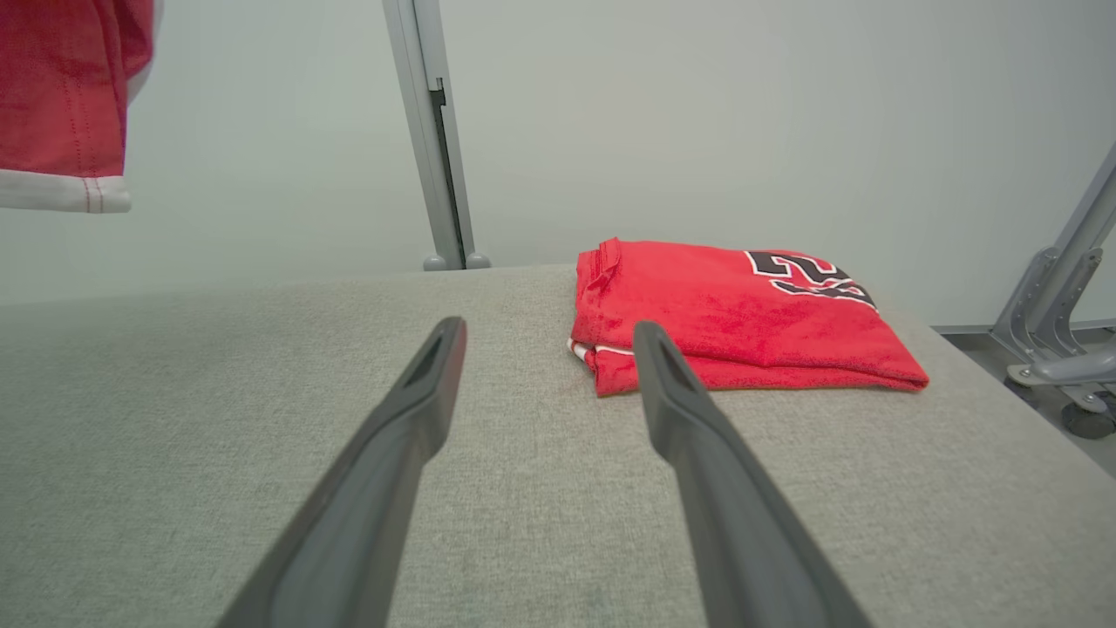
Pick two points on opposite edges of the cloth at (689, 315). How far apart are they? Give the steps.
Real size ≈ 19.9 cm
Opposite edges: (576, 317), (877, 312)
Apparent size = √((877 - 576)² + (317 - 312)²) = 301 px
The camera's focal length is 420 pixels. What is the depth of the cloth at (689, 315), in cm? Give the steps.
Distance from the camera = focal length · real size / apparent size = 420 · 19.9 / 301 = 27.8 cm
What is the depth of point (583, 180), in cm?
62.7
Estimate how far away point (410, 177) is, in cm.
61.7
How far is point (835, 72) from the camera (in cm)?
54.9
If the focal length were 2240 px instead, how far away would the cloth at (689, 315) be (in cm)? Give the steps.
Distance from the camera = focal length · real size / apparent size = 2240 · 19.9 / 301 = 148.1 cm
